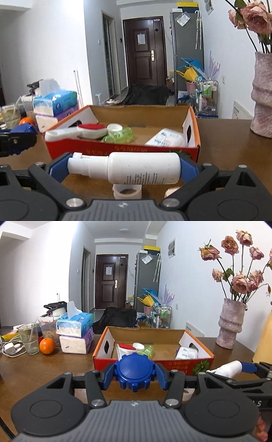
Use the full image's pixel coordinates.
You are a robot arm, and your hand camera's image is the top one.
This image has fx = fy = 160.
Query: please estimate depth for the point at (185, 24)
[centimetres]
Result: approximately 253.5 cm
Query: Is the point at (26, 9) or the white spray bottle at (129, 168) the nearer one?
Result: the white spray bottle at (129, 168)
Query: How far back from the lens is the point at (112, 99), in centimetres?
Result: approximately 359.6 cm
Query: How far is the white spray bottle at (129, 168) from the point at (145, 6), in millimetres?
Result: approximately 4892 mm
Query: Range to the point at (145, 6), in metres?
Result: approximately 3.977 m
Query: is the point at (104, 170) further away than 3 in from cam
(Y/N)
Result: Y
